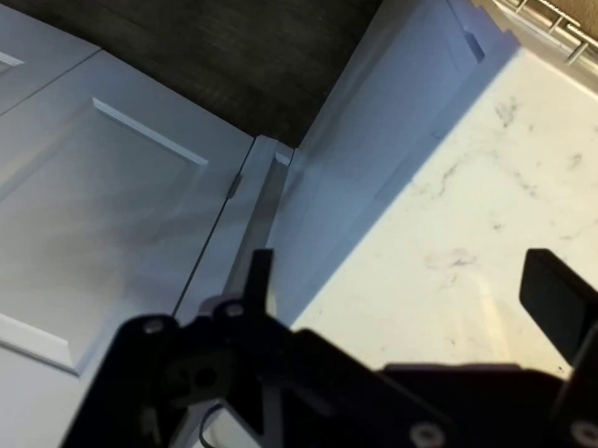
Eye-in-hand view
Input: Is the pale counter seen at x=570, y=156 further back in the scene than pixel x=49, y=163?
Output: No
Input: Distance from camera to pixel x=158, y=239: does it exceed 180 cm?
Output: No
